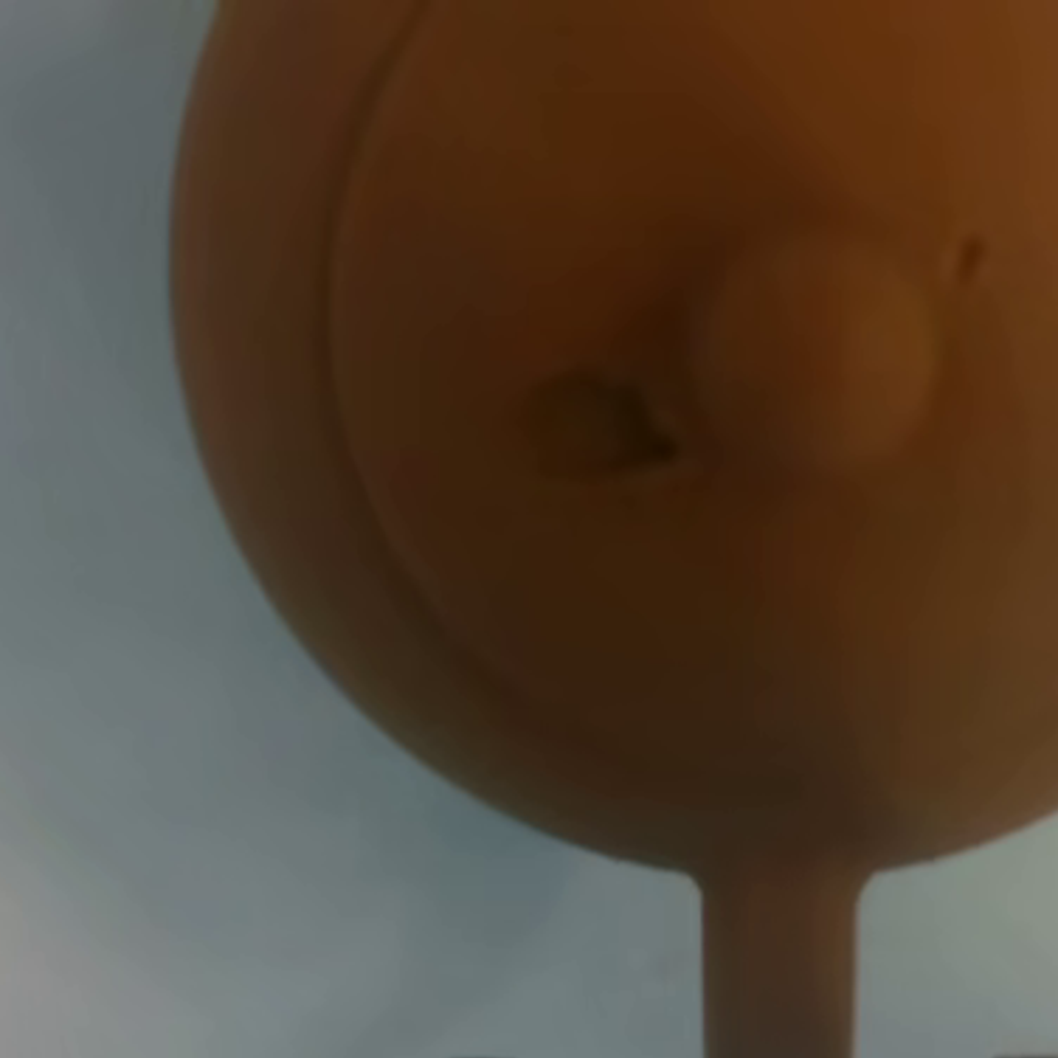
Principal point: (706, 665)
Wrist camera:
1. What is the position of the small knob expressed in the camera frame? Axes: x right, y up, z backward. Answer in inches.
(0.2, 0.8, -4.0)
2. What is the 3D position of the brown teapot relative to the camera, given as x, y, z in inches with axes x right, y up, z backward?
(0.2, 0.6, -4.1)
